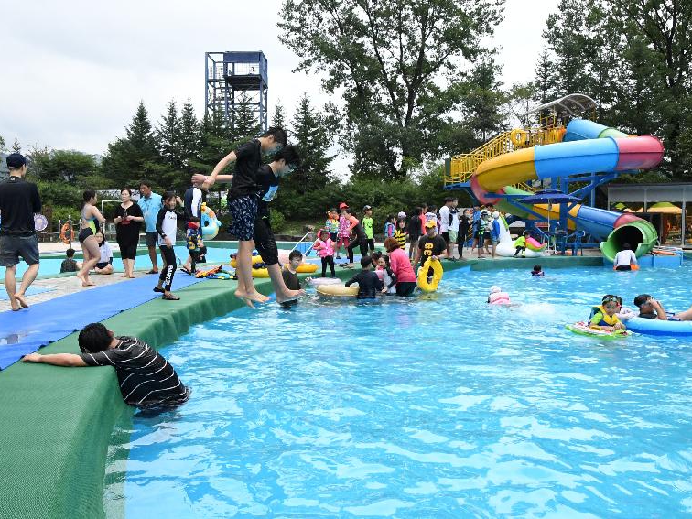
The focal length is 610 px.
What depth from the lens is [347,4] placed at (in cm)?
3688

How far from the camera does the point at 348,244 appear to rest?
14797 millimetres

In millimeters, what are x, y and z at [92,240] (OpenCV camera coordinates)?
(-3977, -302, 9529)

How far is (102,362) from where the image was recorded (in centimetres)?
453

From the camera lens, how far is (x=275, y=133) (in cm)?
507

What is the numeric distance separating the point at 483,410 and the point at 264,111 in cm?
3543

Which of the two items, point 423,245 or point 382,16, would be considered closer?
point 423,245

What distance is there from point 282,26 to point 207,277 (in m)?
30.1

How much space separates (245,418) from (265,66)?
3742 centimetres

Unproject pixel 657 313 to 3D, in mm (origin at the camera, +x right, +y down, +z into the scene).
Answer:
(4388, 761, 8575)

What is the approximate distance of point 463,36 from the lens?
36.1m

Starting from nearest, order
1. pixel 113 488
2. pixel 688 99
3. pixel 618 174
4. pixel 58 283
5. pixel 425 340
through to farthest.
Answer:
pixel 113 488 → pixel 425 340 → pixel 58 283 → pixel 618 174 → pixel 688 99

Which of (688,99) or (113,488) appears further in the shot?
(688,99)

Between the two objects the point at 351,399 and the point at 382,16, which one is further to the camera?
the point at 382,16

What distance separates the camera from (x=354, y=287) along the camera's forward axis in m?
11.9

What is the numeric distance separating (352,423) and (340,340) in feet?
10.9

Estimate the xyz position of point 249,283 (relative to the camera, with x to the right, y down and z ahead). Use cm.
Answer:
(-87, 21, 544)

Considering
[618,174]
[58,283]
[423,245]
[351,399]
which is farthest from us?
[618,174]

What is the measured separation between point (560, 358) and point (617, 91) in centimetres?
3097

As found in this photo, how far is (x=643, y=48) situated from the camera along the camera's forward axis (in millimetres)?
31837

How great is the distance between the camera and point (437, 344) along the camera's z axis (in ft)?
26.1

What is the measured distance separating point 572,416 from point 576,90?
33241mm

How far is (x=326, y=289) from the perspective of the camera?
11.8 meters
